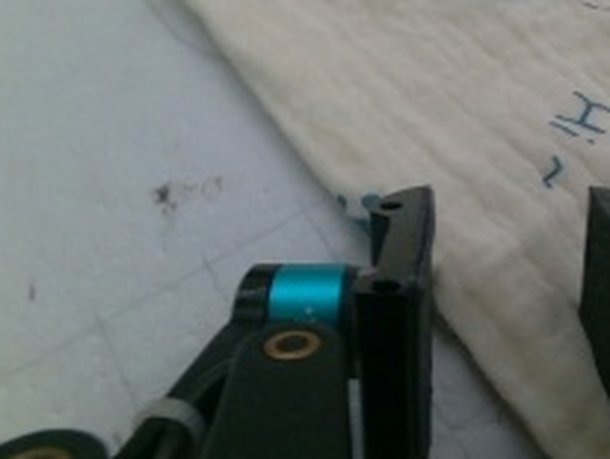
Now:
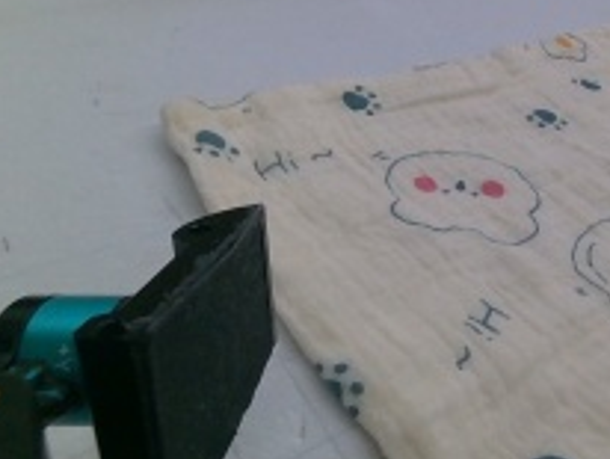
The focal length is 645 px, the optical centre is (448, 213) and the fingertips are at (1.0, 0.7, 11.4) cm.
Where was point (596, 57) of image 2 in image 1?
out of view
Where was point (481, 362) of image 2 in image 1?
[579, 175]
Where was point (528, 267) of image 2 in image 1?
out of view
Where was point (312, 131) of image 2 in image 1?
out of view
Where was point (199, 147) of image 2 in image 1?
out of view
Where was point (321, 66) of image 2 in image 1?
out of view
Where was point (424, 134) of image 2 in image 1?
out of view
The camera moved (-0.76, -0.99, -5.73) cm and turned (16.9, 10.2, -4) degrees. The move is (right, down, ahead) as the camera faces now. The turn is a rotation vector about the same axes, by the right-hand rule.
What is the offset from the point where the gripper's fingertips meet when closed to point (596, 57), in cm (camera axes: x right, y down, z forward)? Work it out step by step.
Same point in image 1: out of view, so can't triangulate
Estimated depth ≈ 34.1 cm
Right of the camera = (x - centre x) · depth / focal length = (596 - 448) · 34.1 / 645 = 7.8 cm
Down from the camera = (y - centre y) · depth / focal length = (57 - 213) · 34.1 / 645 = -8.2 cm
From the fingertips = (right, down, depth) - fingertips = (7.8, -8.2, 34.1) - (1.0, 0.7, 11.4) = (6.8, -8.9, 22.7) cm
Between the fingers? no
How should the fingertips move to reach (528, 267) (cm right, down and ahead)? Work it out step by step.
Same point in image 1: out of view, so can't triangulate
Estimated depth ≈ 20.7 cm
Right of the camera = (x - centre x) · depth / focal length = (528 - 448) · 20.7 / 645 = 2.6 cm
Down from the camera = (y - centre y) · depth / focal length = (267 - 213) · 20.7 / 645 = 1.7 cm
From the fingertips = (right, down, depth) - fingertips = (2.6, 1.7, 20.7) - (1.0, 0.7, 11.4) = (1.6, 1.0, 9.3) cm
Between the fingers? no
